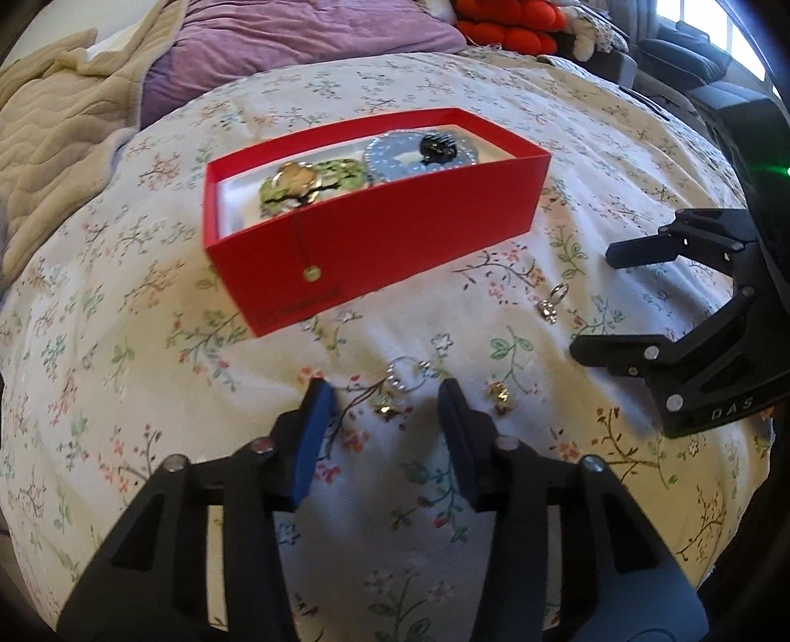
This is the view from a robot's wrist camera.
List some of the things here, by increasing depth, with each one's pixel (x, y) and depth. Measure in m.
- red box: [282, 270]; 0.117 m
- gold star earring: [386, 406]; 0.118 m
- gold star earring: [503, 401]; 0.118 m
- silver ring: [396, 380]; 0.124 m
- silver earring: [547, 307]; 0.144 m
- silver ring: [557, 294]; 0.149 m
- green scrunchie: [344, 175]; 0.152 m

